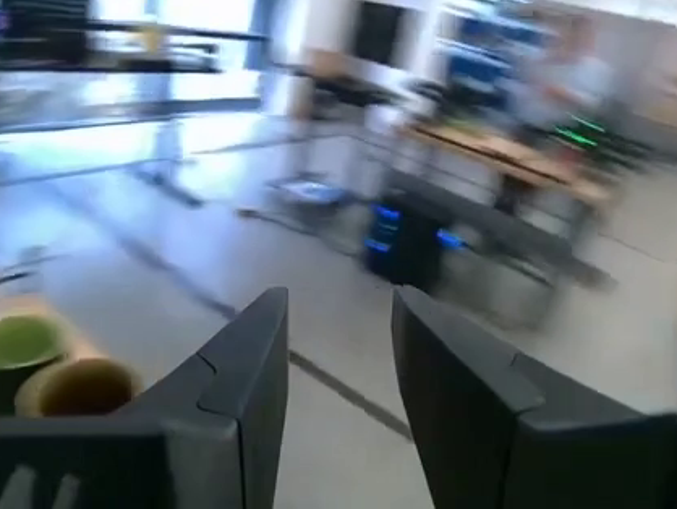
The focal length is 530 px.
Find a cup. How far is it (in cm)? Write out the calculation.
Position in the image: (83, 386)
Opposite edges: (19, 389), (139, 385)
Size in the image = sqrt((139 - 19)^2 + (389 - 385)^2) = 120 px
Real size ≈ 11.4 cm
Distance from the camera = focal length * real size / size in the image = 530 * 11.4 / 120 = 50.4 cm
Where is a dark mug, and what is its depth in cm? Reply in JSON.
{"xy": [18, 346], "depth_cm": 54.9}
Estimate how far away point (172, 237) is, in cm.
319.6
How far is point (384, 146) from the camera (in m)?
3.970
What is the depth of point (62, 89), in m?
3.979
